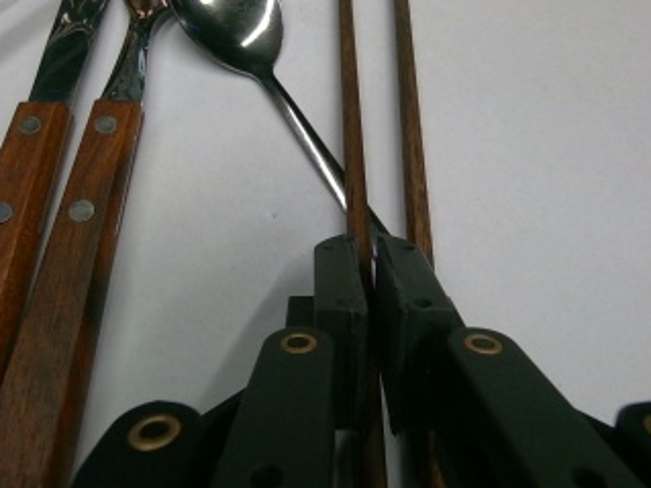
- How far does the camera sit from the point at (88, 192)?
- Looks like 110 mm.
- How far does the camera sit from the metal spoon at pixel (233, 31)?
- Looks like 140 mm.
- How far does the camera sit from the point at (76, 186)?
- Looks like 111 mm.
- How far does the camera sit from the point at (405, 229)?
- Looks like 117 mm.
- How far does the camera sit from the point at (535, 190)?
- Looks like 133 mm.
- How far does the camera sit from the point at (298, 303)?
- Looks like 87 mm.
